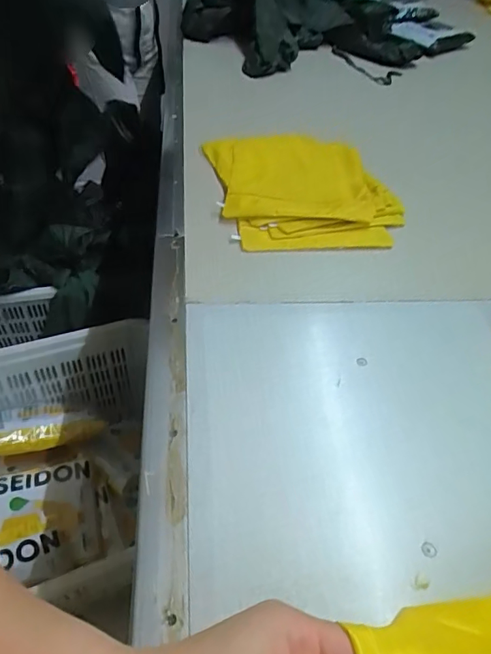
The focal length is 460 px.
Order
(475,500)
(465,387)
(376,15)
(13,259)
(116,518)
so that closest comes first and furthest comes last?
(475,500), (465,387), (116,518), (13,259), (376,15)

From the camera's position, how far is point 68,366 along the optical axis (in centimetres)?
120.2

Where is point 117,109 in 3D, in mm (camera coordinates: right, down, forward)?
(-392, -669, 1427)

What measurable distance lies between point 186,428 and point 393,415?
254mm

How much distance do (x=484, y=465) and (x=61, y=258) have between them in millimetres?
1196

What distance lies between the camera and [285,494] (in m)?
0.488

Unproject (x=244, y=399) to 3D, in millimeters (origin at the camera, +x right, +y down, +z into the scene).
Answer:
(-1, 89, 576)

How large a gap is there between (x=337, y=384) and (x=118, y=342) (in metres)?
0.762

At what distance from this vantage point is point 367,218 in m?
0.842

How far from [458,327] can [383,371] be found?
160 mm

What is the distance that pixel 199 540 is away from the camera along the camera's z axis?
17.50 inches

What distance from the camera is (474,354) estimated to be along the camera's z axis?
2.149ft

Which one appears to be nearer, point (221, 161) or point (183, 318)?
point (183, 318)

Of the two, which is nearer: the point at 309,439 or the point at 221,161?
the point at 309,439

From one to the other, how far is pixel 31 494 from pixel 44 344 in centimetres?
34.7

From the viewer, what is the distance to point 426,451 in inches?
21.35

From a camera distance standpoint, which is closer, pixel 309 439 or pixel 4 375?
pixel 309 439

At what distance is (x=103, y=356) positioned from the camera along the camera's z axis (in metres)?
1.225

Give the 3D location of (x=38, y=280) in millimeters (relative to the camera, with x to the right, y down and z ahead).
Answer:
(-560, -125, 1259)

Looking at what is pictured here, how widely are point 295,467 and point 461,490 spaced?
0.185 meters

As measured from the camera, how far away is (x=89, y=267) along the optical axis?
1.371 metres

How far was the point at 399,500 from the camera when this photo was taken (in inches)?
19.52

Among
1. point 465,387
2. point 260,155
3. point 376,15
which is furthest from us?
point 376,15
